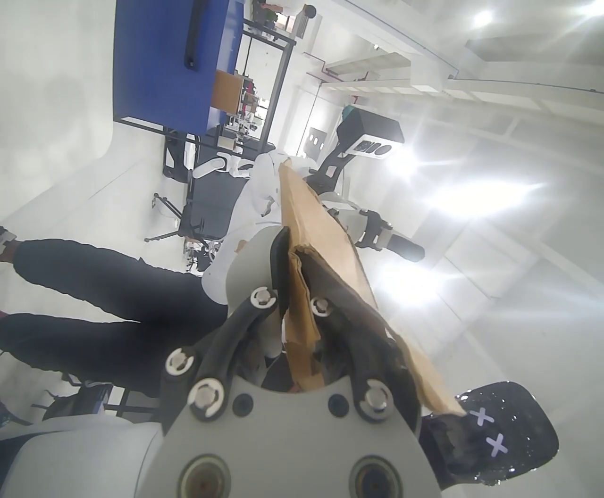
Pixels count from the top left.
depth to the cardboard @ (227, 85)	52.9 cm
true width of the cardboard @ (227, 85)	6.7 cm
